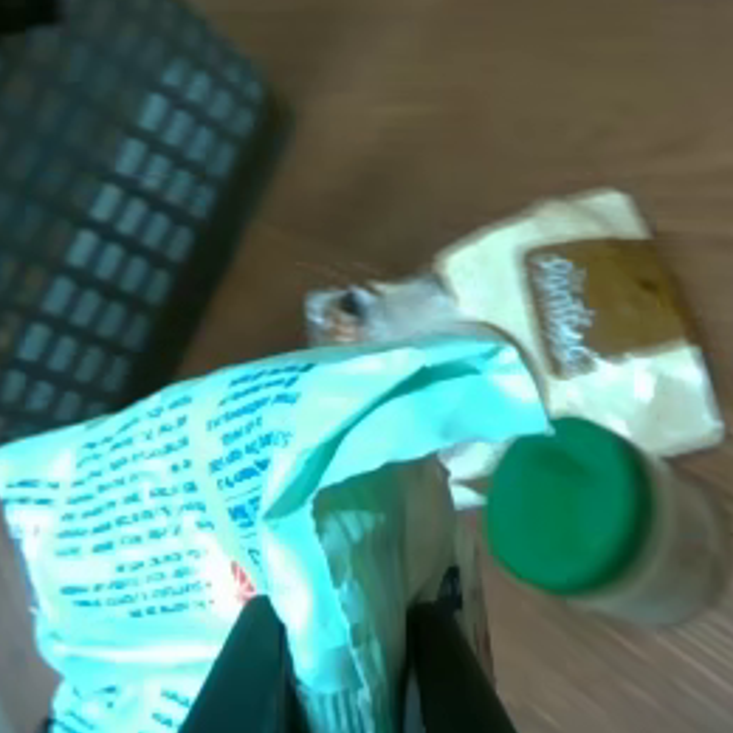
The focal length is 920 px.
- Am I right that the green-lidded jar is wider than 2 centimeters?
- Yes.
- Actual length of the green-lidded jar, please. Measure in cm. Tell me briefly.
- Based on the photo, the length of the green-lidded jar is estimated at 10.0 centimeters.
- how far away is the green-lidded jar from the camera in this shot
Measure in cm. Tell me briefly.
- The green-lidded jar is at a depth of 32.5 centimeters.
